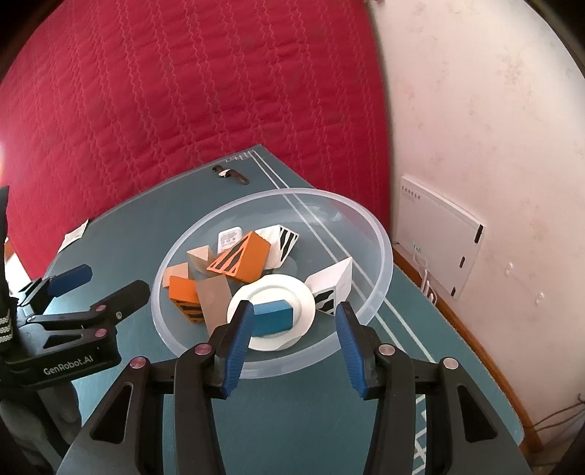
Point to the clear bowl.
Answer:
(380, 234)

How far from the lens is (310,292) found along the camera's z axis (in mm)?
168

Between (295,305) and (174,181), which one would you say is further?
(174,181)

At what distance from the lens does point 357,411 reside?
0.372 feet

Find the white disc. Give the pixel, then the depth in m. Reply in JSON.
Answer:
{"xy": [278, 289], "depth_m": 0.177}

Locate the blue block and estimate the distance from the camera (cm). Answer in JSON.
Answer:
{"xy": [272, 316], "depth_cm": 13.8}

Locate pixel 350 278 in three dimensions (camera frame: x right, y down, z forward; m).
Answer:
(0.045, 0.024, 0.171)

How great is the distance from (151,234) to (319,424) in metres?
0.382

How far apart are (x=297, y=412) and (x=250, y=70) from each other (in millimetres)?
718

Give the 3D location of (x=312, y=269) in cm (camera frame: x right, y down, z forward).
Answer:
(1.9, 2.1, 21.7)

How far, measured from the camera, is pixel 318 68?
527 millimetres

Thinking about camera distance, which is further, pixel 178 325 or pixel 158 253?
pixel 158 253

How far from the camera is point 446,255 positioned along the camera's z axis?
0.678m

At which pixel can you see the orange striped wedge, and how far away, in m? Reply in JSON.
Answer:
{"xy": [243, 258], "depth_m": 0.182}

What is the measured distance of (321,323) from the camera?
0.559 ft

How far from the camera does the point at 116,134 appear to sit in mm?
446

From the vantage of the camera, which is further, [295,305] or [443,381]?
[295,305]

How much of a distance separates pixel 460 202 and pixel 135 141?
1.002 meters

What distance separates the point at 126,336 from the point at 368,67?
0.921 metres

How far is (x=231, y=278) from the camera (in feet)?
0.603

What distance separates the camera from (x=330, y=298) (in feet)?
0.519
